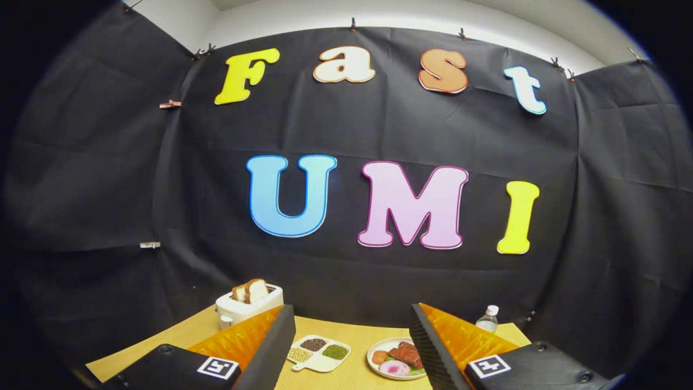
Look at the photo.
Going straight from pixel <274, 261> to the white toaster located at <249, 302> covers 0.27 metres.
Going straight from pixel <549, 292> to the white divided dish located at <318, 353> covers 0.97 metres.
Going straight from pixel <286, 216> to pixel <501, 150> covers 0.84 metres.
Going straight from pixel <445, 340> to pixel <190, 171> covers 1.12 metres.
The distance between the lens and pixel <274, 261> is 0.85 metres.
Comparing pixel <186, 238> and the white divided dish located at <318, 353>, the more distant object is pixel <186, 238>.
